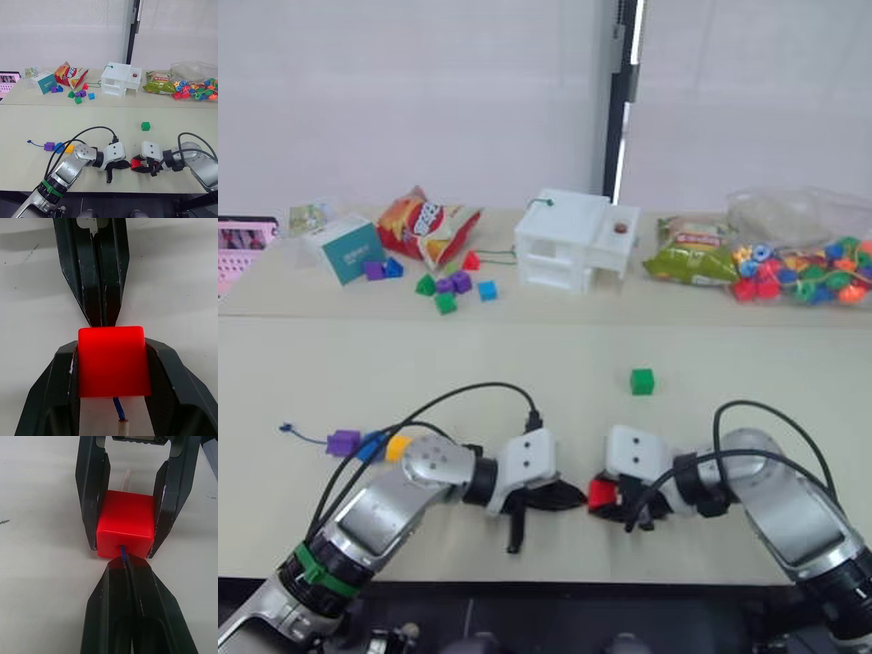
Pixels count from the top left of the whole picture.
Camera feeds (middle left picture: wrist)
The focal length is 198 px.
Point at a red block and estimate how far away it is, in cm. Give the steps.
Location: (112, 361)
Opposite edges: (112, 326), (114, 396)
Apparent size = √((114 - 112)² + (396 - 326)²) = 70 px
Physical size ≈ 2.9 cm
Distance = focal length × physical size / apparent size = 198 × 2.9 / 70 = 8.2 cm
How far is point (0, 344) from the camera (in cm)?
10.6
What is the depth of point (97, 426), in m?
0.087
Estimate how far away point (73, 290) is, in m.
0.096
